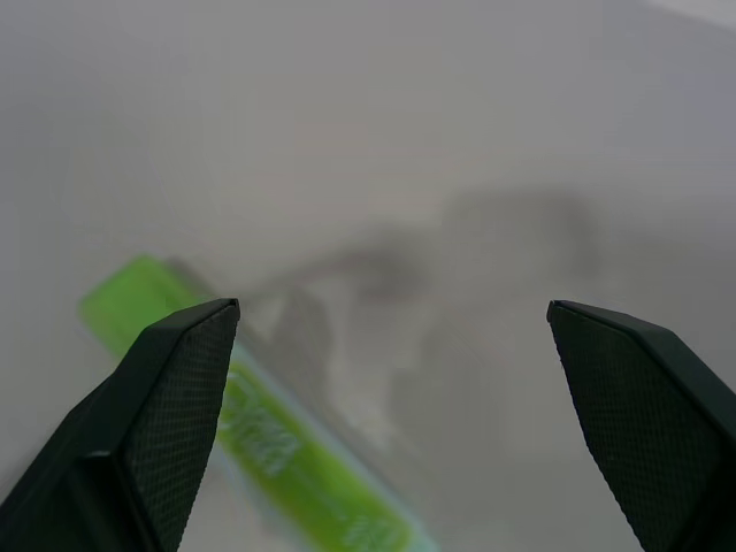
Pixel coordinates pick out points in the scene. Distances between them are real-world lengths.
> how far away is the point at (278, 321) from the point at (644, 467)
9.2 centimeters
> How far is the point at (251, 476) to the green highlighter at (266, 431)?
1.1 centimeters
> I need the actual distance from the point at (317, 313) to the point at (110, 499), not the on-screen one.
7.8 centimeters
> Checking: how far is the green highlighter at (266, 431) from my camera right now?
11.9 centimeters
> Can you tell how far the point at (110, 499) is from the camera?
5.7 centimeters
